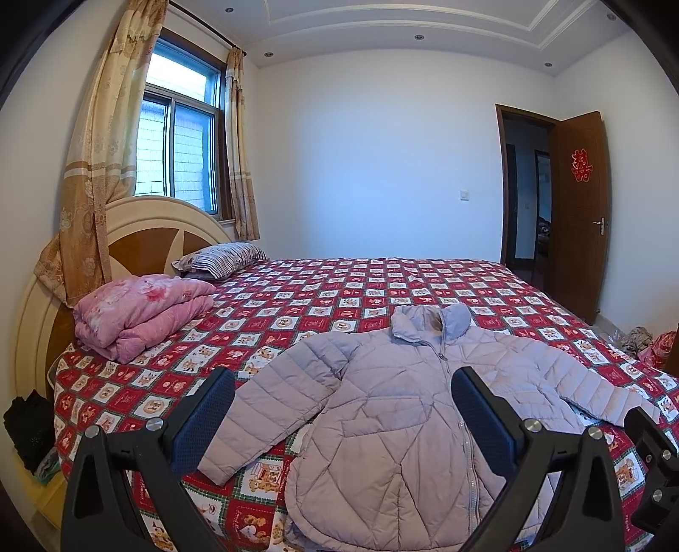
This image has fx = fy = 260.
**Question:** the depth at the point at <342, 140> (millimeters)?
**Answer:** It's roughly 2161 mm from the lens.

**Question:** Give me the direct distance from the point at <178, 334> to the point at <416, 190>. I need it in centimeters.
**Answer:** approx 223.1 cm

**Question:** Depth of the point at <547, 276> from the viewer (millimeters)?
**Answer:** Around 2451 mm.

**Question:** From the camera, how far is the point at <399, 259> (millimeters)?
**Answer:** The point at <399, 259> sits about 1634 mm away.

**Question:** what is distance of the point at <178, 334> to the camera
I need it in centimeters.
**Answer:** It's roughly 73.7 cm from the lens.

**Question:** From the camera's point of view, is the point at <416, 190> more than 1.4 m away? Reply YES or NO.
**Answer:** YES

